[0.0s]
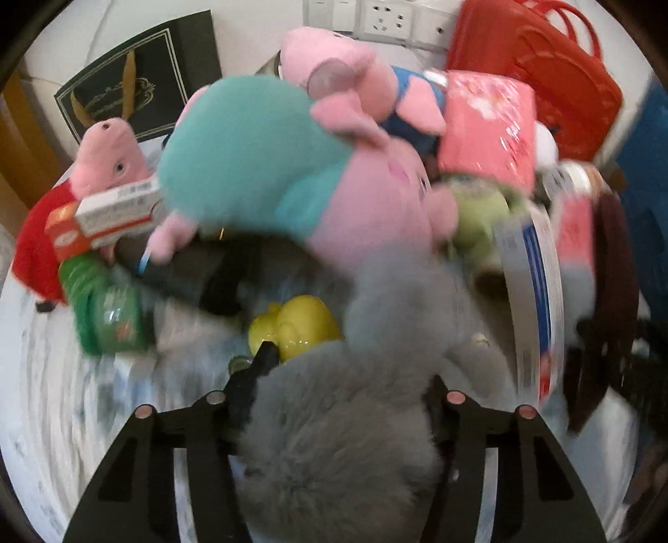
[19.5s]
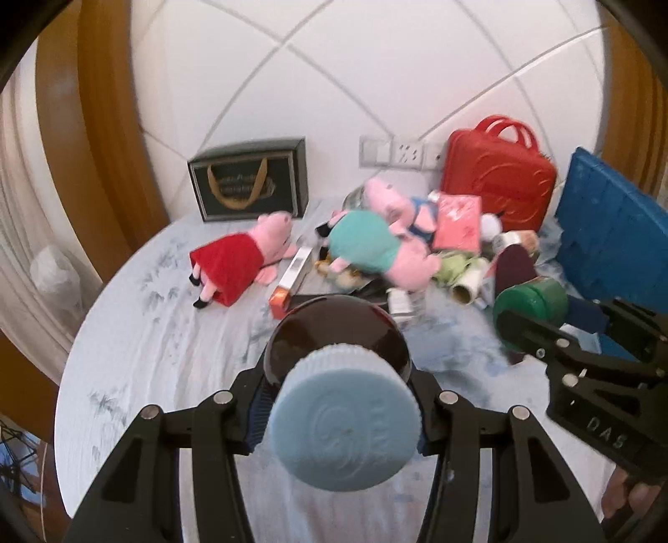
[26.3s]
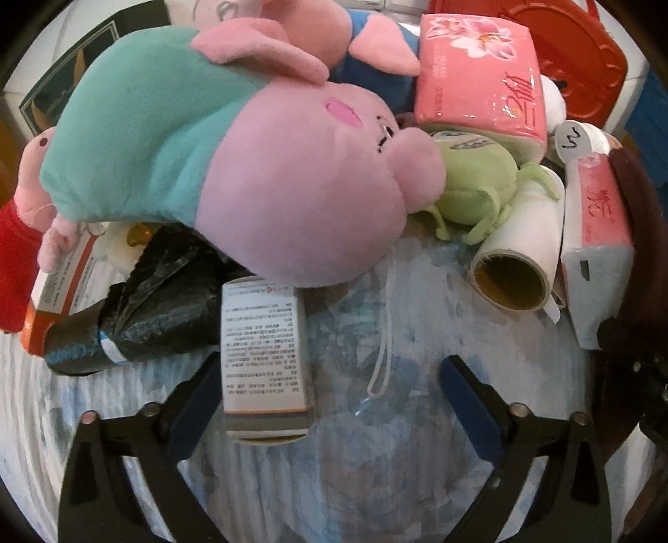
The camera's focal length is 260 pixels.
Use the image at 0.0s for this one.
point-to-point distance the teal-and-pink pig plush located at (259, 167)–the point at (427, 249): 10 centimeters
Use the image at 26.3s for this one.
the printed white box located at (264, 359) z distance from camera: 9 centimeters
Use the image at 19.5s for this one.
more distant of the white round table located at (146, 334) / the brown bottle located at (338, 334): the white round table
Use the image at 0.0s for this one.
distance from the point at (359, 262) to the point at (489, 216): 11 centimeters
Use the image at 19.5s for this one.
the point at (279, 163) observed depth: 50 centimeters
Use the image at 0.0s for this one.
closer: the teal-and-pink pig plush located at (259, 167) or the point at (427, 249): the teal-and-pink pig plush located at (259, 167)
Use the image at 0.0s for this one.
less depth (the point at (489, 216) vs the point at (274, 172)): the point at (274, 172)
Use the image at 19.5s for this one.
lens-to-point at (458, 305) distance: 39 centimeters
